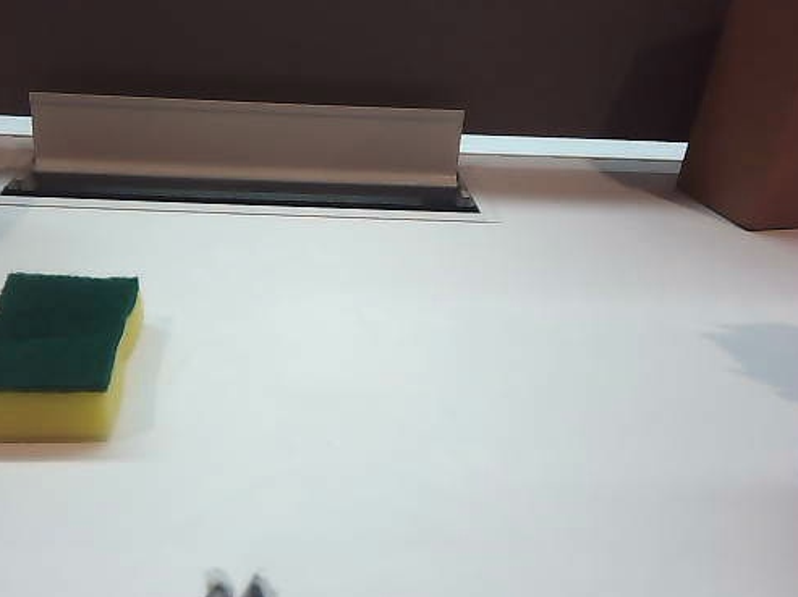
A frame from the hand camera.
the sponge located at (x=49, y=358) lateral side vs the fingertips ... left
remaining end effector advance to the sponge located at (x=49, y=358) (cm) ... 21.0
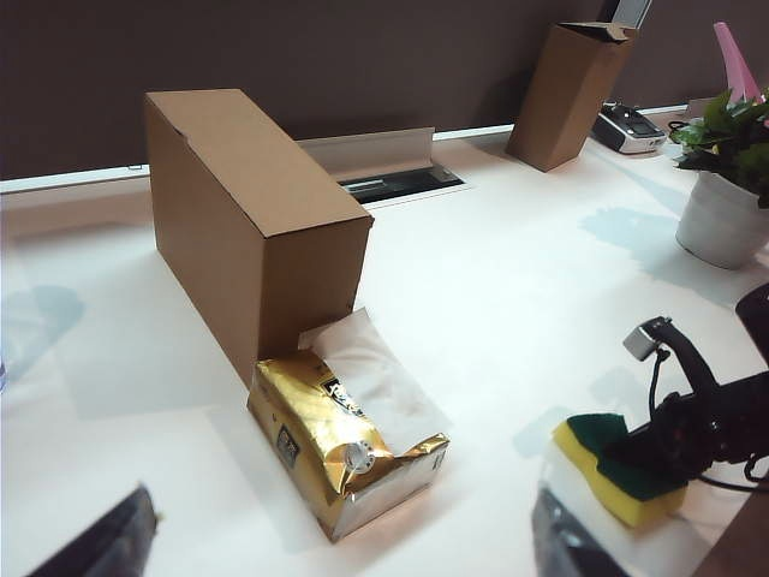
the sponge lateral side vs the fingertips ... right
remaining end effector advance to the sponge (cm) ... 27.3
